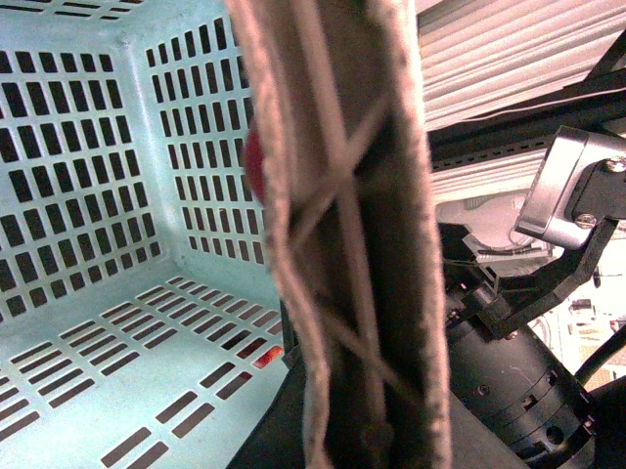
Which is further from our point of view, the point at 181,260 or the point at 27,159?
the point at 181,260

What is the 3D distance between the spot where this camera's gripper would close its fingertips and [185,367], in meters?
0.19

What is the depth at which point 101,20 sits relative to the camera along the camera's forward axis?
265 mm

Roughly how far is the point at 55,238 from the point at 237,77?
6.83 inches

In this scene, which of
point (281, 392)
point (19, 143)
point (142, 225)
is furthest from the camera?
point (142, 225)

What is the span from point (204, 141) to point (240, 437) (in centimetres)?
27.0

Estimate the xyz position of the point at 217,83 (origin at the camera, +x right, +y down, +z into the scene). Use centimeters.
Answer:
(-6.8, -11.2, 28.0)

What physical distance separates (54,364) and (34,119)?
16.3cm

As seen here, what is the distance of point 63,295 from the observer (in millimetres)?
285

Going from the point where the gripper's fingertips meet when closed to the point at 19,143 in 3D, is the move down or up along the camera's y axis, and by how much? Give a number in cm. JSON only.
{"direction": "up", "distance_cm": 8.4}

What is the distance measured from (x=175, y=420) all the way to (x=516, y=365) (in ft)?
0.59

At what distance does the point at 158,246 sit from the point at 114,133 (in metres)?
0.10

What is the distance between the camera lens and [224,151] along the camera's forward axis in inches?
11.79

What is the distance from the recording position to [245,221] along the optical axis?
0.32 meters

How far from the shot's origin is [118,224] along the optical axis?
30.9 centimetres

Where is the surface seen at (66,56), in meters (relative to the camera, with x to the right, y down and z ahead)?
(-0.166, -0.123, 0.260)

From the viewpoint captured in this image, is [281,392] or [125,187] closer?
[281,392]

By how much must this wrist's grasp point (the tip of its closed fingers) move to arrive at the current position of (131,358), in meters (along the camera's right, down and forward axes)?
(-0.131, 0.059, 0.159)

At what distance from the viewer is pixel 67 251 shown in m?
0.28

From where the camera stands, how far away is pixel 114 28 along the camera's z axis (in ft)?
0.90

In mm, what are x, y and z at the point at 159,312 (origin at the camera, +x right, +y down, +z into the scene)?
(-121, 58, 307)

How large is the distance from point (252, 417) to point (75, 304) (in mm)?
278

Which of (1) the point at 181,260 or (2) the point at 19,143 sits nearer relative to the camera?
(2) the point at 19,143

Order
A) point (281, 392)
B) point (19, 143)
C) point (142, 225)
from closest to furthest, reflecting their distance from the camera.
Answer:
point (281, 392)
point (19, 143)
point (142, 225)

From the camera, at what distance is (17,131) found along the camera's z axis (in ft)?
0.82

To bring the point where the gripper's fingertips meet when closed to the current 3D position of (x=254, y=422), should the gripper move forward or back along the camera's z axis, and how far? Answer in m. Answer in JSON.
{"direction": "back", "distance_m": 0.029}

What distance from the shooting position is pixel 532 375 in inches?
5.71
